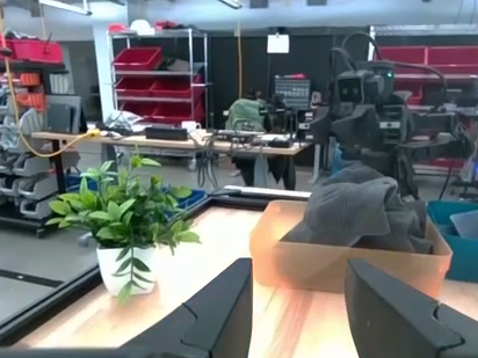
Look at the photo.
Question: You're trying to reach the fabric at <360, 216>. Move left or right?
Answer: Right, no doubt.

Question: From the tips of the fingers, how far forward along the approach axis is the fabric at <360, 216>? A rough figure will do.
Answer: Still 33cm.

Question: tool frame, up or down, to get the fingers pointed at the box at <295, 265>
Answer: It's down in the gripper's frame.

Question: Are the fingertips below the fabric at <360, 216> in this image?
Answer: Yes.

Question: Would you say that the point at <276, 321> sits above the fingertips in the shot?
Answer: No.

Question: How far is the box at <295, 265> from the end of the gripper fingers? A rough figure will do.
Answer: approx 38cm

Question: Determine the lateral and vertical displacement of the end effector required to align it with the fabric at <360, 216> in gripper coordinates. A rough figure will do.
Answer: You'd move 10cm to the right and 11cm down.

